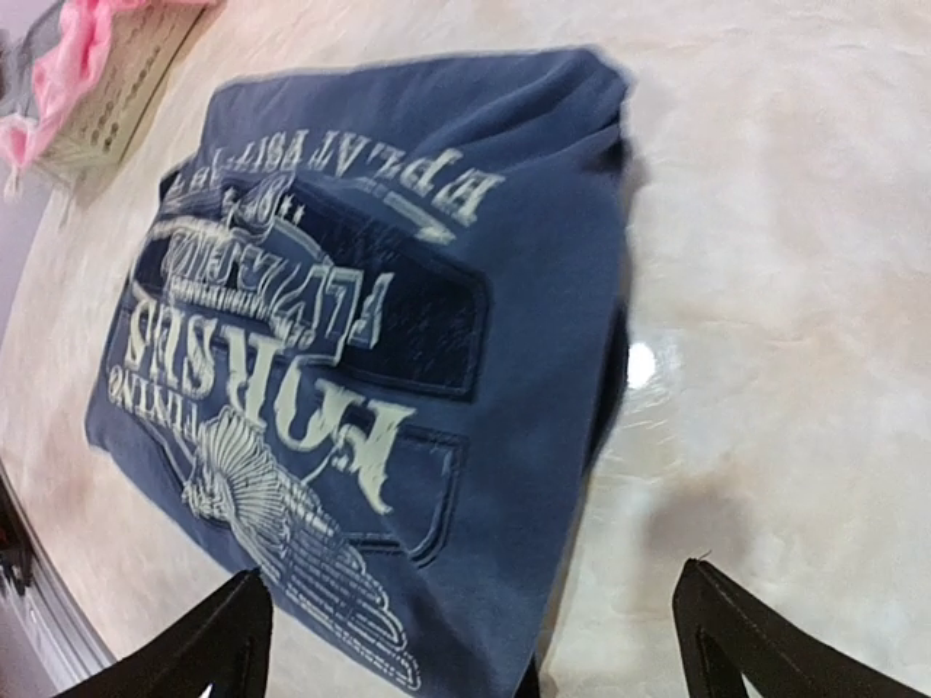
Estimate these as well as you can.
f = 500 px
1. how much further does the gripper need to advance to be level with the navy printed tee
~3 inches
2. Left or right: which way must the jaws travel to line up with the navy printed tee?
left
